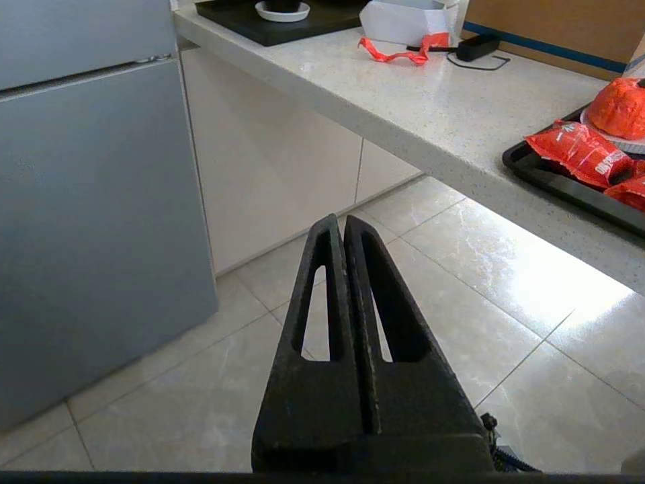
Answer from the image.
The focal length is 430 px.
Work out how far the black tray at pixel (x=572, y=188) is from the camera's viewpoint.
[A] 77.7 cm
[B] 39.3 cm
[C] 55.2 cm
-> B
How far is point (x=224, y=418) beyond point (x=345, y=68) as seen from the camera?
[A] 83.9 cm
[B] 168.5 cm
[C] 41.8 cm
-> C
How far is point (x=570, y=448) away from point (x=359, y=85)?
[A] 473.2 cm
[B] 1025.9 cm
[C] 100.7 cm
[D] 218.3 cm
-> C
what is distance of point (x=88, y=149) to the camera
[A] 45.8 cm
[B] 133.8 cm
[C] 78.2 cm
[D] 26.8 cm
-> C
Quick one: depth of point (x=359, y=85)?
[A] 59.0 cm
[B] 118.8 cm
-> A
